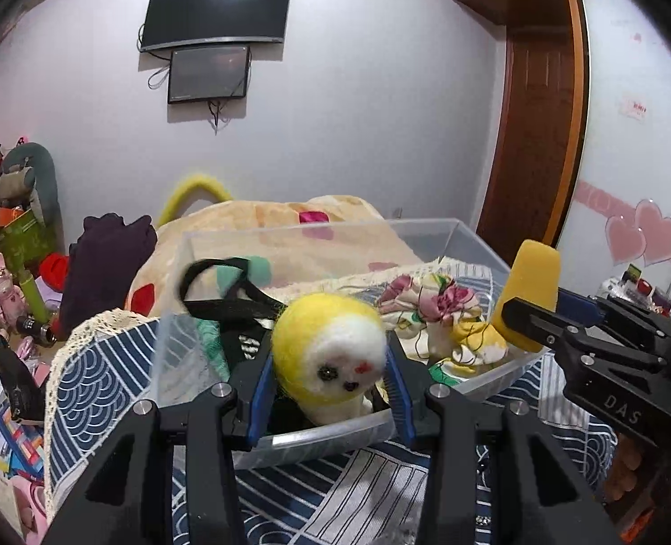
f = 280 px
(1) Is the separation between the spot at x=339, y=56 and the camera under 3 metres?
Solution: Yep
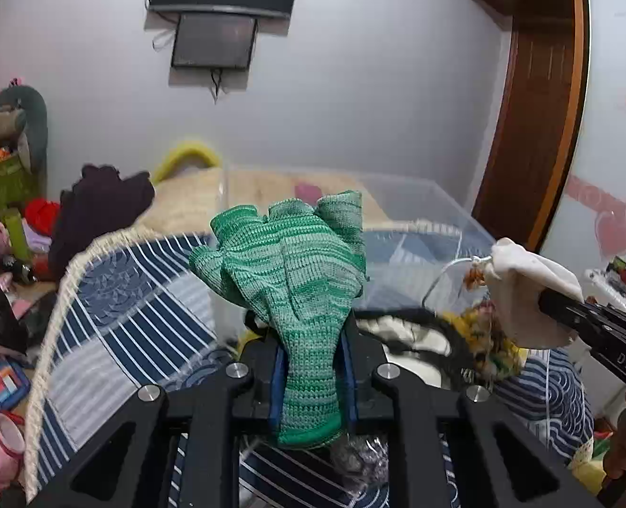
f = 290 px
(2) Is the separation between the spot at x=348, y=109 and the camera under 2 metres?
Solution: Yep
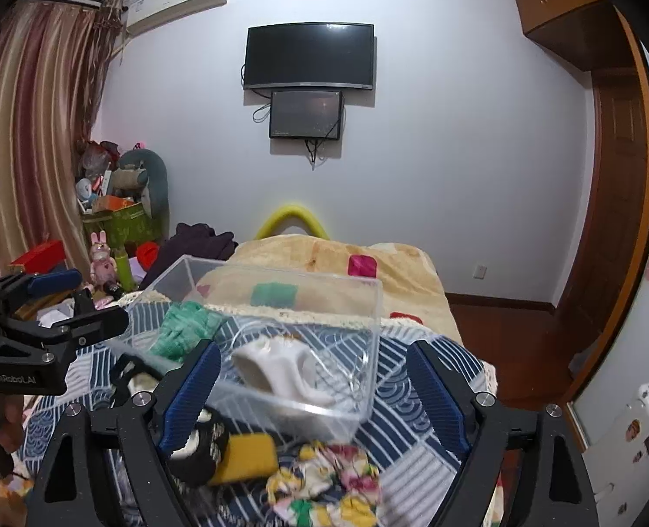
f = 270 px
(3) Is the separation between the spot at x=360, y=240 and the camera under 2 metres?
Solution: Yep
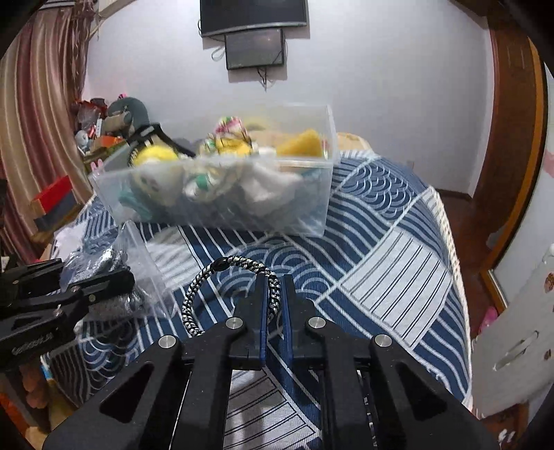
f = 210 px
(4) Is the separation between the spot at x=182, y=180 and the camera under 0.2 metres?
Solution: Yep
